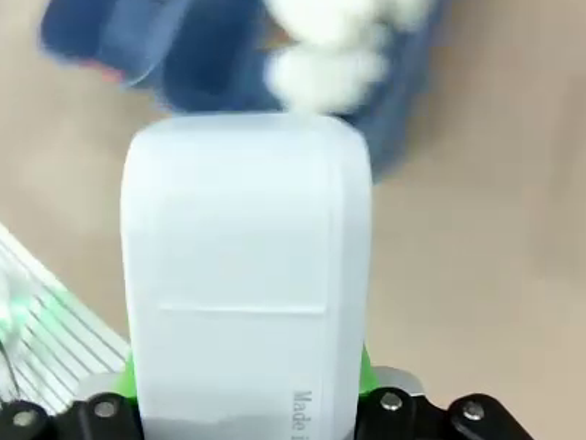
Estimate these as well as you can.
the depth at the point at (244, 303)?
9.3 centimeters
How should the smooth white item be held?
Grip it firmly but gently by its sides, since its smooth surface could slip.
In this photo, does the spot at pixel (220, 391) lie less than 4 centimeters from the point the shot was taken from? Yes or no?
no
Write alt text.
A gripper holds a smooth white object above a beige surface, with blue fabric and white fluff behind it.
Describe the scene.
A white, rounded plastic-looking object is held up close between black and green gripper parts. Behind it is a blurry beige surface with something blue and fluffy white balls at the top. A white slatted or wire item sits at the lower left.
